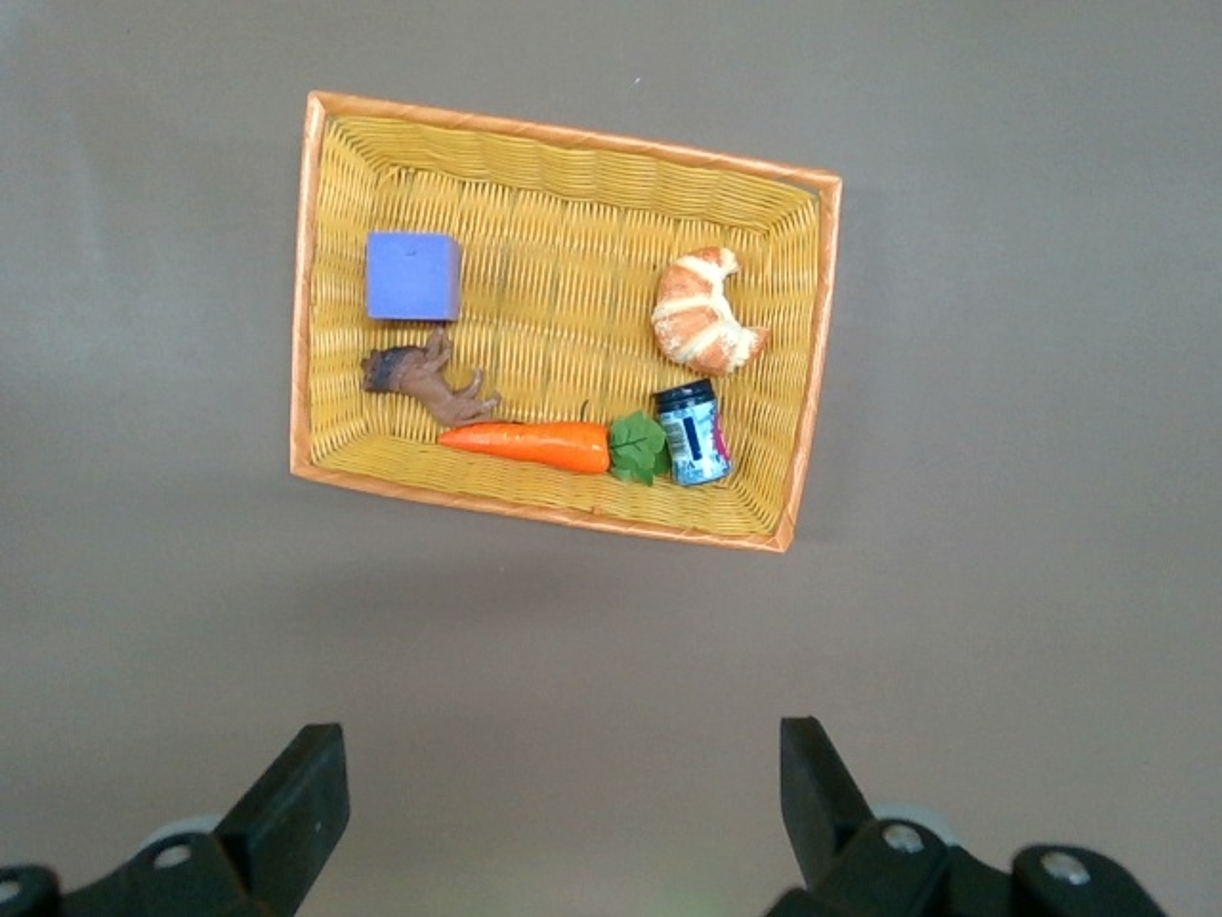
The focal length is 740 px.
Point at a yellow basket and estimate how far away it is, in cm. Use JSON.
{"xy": [554, 507], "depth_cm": 57.4}
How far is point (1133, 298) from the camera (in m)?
0.60
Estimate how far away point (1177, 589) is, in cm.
63.0
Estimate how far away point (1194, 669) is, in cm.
63.9
